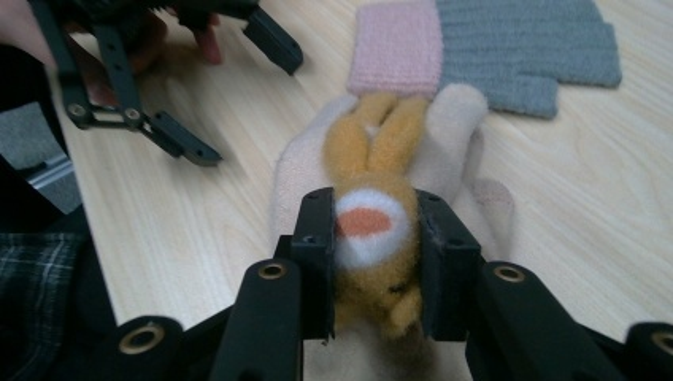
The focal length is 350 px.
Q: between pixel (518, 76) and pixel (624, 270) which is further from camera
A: Pixel (518, 76)
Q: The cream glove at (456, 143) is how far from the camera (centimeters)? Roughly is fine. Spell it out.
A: Fifteen centimetres
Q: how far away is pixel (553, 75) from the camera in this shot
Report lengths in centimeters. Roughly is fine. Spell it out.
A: Nineteen centimetres
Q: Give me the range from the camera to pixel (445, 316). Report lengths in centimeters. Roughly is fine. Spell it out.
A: Seven centimetres
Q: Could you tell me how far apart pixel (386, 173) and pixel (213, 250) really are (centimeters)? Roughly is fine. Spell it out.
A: Twelve centimetres
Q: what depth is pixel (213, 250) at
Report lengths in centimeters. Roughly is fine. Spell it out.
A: Eighteen centimetres
